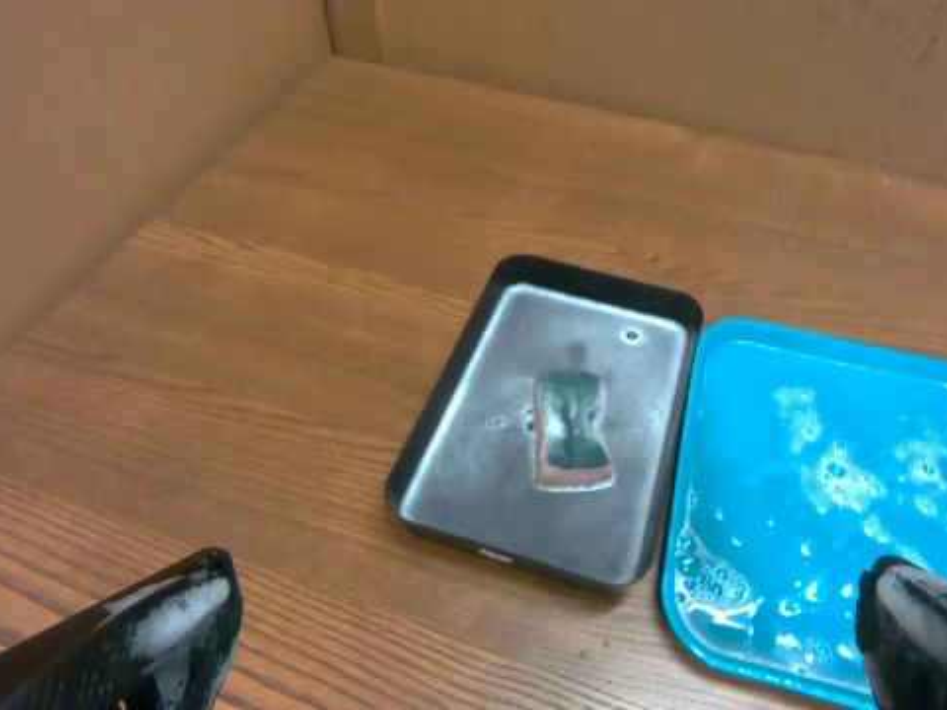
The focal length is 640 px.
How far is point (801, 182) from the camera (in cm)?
73.3
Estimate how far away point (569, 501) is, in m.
0.470
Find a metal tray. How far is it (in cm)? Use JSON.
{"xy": [569, 318], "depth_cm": 57.7}
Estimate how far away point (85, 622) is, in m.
0.069
